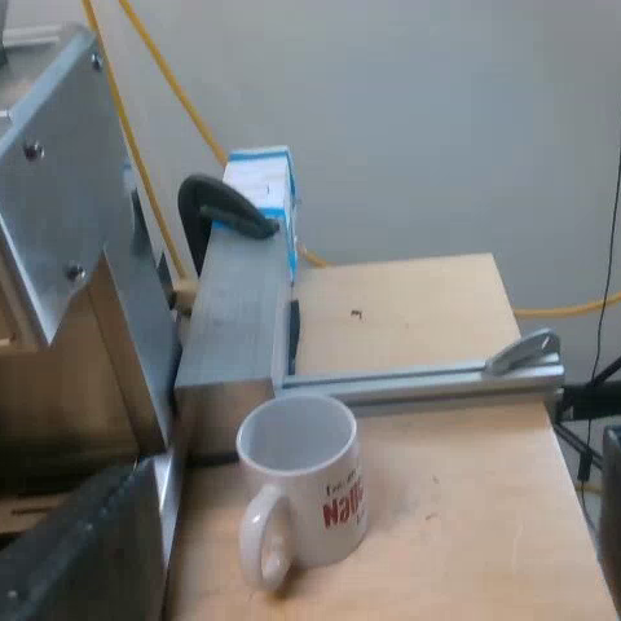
The breadth of the white mug at pixel <296, 439> is about 7.8 centimetres.
Judging from the image, the white mug at pixel <296, 439> is about 11.8 centimetres long.
